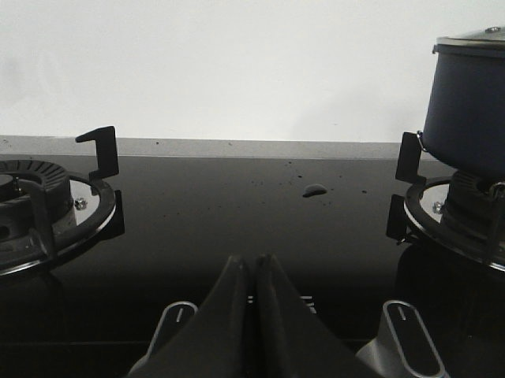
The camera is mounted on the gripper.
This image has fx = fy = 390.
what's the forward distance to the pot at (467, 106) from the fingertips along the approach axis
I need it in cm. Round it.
18 cm
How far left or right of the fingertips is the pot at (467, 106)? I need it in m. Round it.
0.15 m to the right
